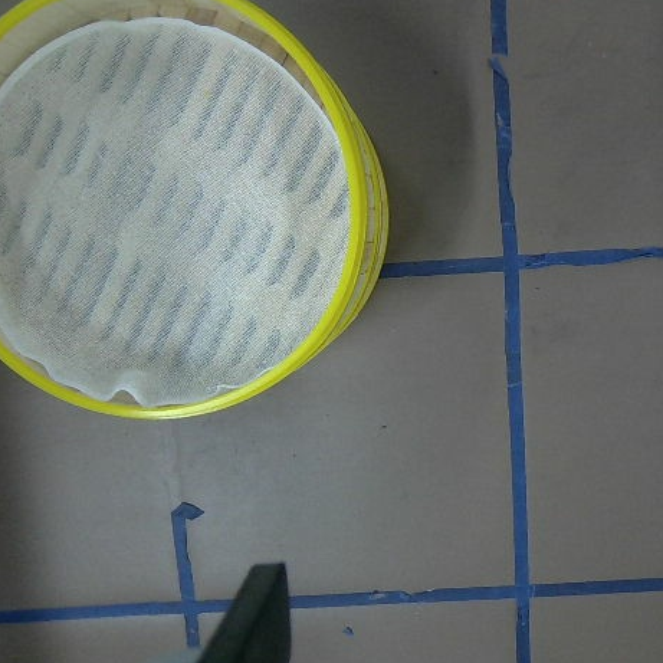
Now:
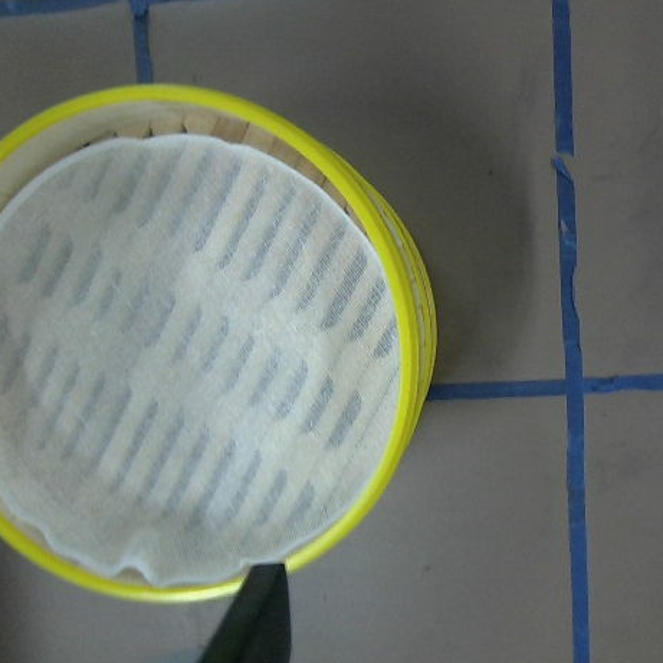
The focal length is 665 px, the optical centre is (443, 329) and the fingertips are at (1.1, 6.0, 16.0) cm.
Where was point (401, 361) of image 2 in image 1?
[352, 219]
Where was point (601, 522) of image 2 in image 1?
[535, 382]
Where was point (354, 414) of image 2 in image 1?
[313, 267]
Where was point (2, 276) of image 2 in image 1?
[0, 149]
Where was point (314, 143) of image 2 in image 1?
[275, 22]
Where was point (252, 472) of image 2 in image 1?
[226, 319]
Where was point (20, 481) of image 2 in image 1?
[22, 328]
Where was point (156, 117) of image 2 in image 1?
[134, 5]
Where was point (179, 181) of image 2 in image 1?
[155, 63]
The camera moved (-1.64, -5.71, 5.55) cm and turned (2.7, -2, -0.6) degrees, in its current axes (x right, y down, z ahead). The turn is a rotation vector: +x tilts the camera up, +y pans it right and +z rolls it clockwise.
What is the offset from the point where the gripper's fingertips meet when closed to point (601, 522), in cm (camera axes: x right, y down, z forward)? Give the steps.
Same point in image 1: (535, 382)
Lens distortion: small
Without the rotation = (535, 382) rotated by (-2.7, 2, 0.6) degrees = (559, 415)
Disparity in y = 415 - 522 = -107 px
Pixels from centre = 415 - 329 = 86 px
Depth = (focal length * move down - pixels from centre * move ahead) / disparity = (665 * (-5.71) - 86 * 5.55) / (-107) = (-3797.15 - 477.3) / (-107) = -4274.45 / (-107) = 39.9 cm
Right of the camera = (x - centre x) * depth / focal length = (601 - 443) * 39.9 / 665 = 9.5 cm
Down from the camera = (y - centre y) * depth / focal length = (522 - 329) * 39.9 / 665 = 11.6 cm
Offset = (right, down, depth) - fingertips = (9.5, 11.6, 39.9) - (1.1, 6.0, 16.0) = (8.4, 5.6, 23.9) cm
Between the fingers? no
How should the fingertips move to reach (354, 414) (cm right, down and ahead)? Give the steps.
Same point in image 1: (313, 267)
Lens distortion: small
Without the rotation = (313, 267) rotated by (-2.7, 2, 0.6) degrees = (338, 298)
Disparity in y = 298 - 414 = -116 px
Pixels from centre = 298 - 329 = -31 px
Depth = (focal length * move down - pixels from centre * move ahead) / disparity = (665 * (-5.71) - (-31) * 5.55) / (-116) = (-3797.15 - (-172.05)) / (-116) = -3625.1 / (-116) = 31.3 cm
Right of the camera = (x - centre x) * depth / focal length = (354 - 443) * 31.3 / 665 = -4.2 cm
Down from the camera = (y - centre y) * depth / focal length = (414 - 329) * 31.3 / 665 = 4.0 cm
Offset = (right, down, depth) - fingertips = (-4.2, 4.0, 31.3) - (1.1, 6.0, 16.0) = (-5.3, -2.0, 15.3) cm
Between the fingers? no
